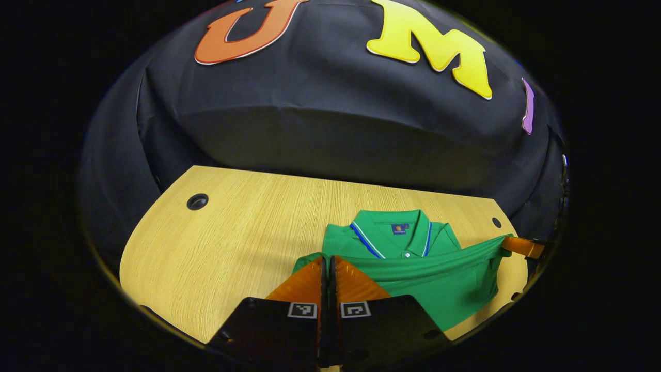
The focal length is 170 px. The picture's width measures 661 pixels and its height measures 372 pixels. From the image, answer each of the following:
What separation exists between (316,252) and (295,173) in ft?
0.772

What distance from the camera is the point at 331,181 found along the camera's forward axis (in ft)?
1.299

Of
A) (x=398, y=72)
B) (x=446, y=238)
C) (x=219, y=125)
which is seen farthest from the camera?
(x=219, y=125)

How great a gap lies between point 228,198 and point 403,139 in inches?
15.61

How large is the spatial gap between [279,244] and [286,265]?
0.043 m

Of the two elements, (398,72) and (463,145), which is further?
(463,145)

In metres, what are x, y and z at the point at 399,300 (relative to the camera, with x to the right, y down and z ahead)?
(0.037, 0.067, 0.061)

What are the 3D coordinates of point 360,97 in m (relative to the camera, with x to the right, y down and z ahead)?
(0.060, -0.193, 0.265)

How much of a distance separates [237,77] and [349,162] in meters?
0.341

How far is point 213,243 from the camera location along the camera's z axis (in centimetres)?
20.3

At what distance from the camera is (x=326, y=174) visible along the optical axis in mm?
394

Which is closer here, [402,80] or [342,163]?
[402,80]

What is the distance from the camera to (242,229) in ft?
0.790

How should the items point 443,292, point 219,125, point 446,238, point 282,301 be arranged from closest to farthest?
1. point 282,301
2. point 443,292
3. point 446,238
4. point 219,125

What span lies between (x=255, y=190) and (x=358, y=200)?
0.224 meters

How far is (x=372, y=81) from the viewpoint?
24.3cm

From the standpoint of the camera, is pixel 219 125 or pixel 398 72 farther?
pixel 219 125

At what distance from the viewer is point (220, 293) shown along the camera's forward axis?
139 mm

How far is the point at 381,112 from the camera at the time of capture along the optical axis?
0.281m

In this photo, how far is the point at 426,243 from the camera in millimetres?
248

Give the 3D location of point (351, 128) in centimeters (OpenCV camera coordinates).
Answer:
(4.4, -13.3, 30.7)

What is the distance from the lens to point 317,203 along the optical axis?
1.066 ft

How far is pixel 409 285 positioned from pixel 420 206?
8.90 inches
